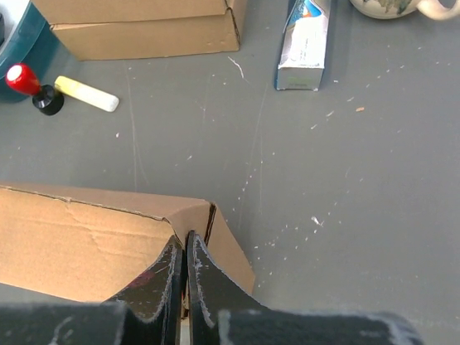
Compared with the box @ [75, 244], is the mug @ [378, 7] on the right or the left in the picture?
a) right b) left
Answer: a
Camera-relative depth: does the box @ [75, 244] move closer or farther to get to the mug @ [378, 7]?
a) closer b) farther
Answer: b
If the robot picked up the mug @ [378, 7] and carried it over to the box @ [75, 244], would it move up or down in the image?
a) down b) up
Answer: a
